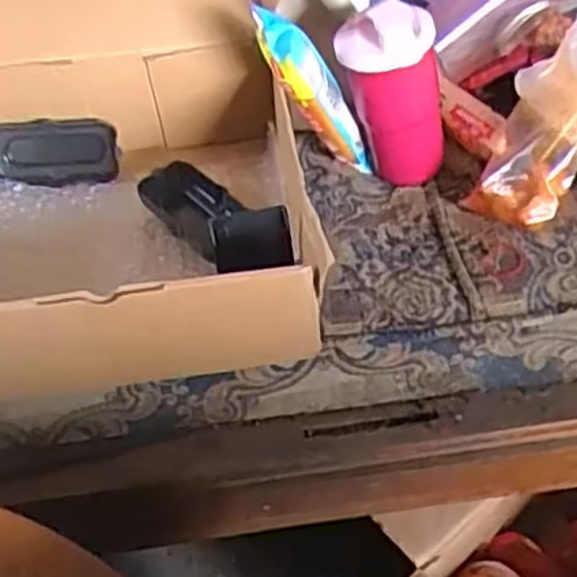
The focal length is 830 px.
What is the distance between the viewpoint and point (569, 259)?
62.0 cm

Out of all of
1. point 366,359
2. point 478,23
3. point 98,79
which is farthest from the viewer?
point 478,23

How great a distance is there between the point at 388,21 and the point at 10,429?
40.0 cm

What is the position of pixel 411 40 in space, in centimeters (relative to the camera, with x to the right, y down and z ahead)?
(9.1, -18.4, 61.4)

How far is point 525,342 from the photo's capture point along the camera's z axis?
0.59 m

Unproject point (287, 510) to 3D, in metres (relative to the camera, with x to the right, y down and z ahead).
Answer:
(0.000, 0.166, 0.620)

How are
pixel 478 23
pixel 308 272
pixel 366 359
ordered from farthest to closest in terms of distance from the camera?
1. pixel 478 23
2. pixel 366 359
3. pixel 308 272

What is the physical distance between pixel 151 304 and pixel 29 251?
0.712 feet

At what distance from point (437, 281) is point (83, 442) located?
283 millimetres

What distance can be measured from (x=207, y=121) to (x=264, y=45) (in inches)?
5.16

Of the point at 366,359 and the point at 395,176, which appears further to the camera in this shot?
the point at 395,176

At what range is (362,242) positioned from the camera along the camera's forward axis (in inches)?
25.80

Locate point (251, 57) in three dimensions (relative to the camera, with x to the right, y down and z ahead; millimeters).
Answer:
(-30, -182, 658)

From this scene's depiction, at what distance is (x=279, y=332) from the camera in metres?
0.53

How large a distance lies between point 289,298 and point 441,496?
227 millimetres

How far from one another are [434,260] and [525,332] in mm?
91

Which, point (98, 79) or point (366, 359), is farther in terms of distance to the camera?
point (98, 79)

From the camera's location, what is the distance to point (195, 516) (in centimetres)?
61.7

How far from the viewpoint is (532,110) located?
0.66 metres

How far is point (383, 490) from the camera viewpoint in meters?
0.62

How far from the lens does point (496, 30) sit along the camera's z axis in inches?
29.48

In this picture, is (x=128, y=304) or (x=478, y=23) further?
(x=478, y=23)

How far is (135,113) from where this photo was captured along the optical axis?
0.71 metres
